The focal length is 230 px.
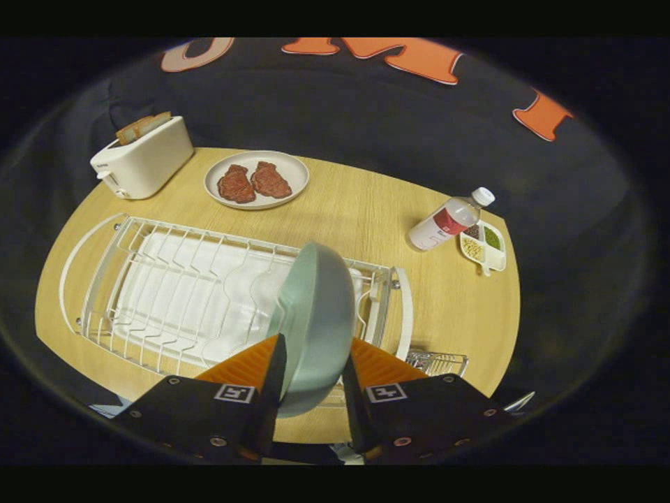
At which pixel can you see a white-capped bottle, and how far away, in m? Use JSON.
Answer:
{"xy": [446, 222], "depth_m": 0.324}

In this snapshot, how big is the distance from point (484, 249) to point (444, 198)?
0.515 feet

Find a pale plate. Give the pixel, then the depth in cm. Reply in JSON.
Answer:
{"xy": [257, 179], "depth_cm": 38.8}

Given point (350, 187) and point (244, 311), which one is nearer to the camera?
point (244, 311)

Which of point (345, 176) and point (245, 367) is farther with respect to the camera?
point (345, 176)

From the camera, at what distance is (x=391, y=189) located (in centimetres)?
46.5

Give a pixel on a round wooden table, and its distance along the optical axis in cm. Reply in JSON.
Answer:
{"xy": [341, 209], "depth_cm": 41.5}

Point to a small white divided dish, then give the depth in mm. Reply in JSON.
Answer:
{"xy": [484, 247], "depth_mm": 448}

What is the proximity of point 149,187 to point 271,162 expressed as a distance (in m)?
0.260

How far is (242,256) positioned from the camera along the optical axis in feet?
1.079

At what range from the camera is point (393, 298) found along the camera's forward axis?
0.364m

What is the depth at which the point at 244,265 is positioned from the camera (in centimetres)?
32.4

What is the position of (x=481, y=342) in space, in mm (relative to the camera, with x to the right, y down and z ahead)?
(315, 174, 363)

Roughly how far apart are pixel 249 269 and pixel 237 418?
28.7 cm

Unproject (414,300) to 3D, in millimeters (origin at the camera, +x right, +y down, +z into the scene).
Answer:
(139, 81, 371)

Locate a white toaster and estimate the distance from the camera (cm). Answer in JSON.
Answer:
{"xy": [142, 166], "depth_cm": 27.4}

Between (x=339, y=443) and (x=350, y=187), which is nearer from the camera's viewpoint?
(x=339, y=443)

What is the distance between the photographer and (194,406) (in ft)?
0.180

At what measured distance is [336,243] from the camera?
1.257 ft

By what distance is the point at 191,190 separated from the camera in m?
0.369

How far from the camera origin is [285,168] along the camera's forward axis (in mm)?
417

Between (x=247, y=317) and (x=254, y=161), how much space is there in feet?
1.004
